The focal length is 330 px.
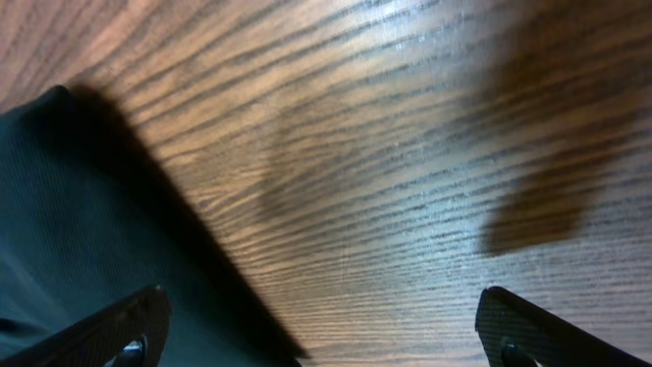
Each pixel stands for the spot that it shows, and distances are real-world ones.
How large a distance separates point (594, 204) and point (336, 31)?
0.270 feet

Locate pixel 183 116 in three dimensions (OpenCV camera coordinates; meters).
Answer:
(-0.052, -0.025, 0.124)

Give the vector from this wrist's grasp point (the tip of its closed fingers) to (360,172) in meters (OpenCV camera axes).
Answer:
(0.012, -0.038, 0.013)

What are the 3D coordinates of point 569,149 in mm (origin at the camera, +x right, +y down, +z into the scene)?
(62, -8, 82)

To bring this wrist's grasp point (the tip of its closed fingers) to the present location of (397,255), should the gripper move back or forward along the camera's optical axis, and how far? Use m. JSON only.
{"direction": "forward", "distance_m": 0.024}

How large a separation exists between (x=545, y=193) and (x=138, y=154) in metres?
0.15

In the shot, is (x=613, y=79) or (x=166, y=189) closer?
(x=613, y=79)

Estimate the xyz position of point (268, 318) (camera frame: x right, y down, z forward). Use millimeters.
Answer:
(-28, 71, 171)

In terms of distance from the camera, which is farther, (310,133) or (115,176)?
(115,176)

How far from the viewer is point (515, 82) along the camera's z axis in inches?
3.12

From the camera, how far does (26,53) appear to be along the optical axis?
0.456ft

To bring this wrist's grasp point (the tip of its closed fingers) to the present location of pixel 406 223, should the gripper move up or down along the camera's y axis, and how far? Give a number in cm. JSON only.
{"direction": "up", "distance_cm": 2.1}

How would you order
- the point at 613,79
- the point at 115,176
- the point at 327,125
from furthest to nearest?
the point at 115,176 > the point at 327,125 > the point at 613,79

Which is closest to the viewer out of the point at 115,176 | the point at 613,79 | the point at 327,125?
the point at 613,79

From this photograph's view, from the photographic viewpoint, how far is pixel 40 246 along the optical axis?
0.14 metres

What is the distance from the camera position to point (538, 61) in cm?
7.6

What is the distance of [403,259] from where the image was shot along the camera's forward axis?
0.12 metres

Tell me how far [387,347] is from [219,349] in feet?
0.27

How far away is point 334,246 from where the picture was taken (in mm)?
128

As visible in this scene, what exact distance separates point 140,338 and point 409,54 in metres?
0.10

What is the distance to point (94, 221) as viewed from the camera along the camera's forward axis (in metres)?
0.14

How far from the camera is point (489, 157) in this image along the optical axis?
0.09m

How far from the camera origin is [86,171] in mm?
131

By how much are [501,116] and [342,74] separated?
0.04m

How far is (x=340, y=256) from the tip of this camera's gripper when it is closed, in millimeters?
36

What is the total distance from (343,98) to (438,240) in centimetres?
5.6
